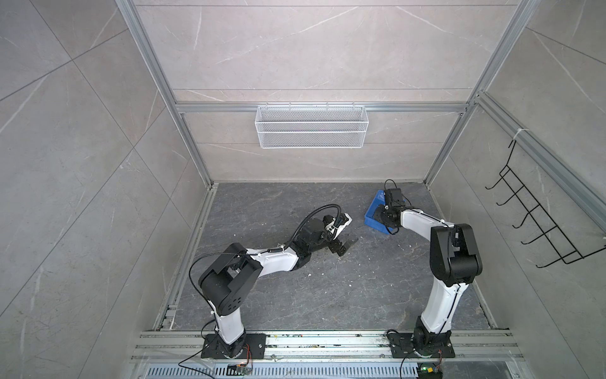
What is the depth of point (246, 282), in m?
0.481
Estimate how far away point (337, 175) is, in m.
1.250
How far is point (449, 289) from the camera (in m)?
0.556
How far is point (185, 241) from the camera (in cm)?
106.0
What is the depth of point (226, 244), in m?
0.999
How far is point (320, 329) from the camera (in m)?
0.783
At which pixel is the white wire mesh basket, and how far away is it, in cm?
(283, 130), 90.0 cm
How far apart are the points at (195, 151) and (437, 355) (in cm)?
124.4
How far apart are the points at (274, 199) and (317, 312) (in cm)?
57.3
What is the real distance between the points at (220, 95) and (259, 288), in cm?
76.9
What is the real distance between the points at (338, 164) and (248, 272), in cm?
83.5
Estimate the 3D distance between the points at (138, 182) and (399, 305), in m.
0.997
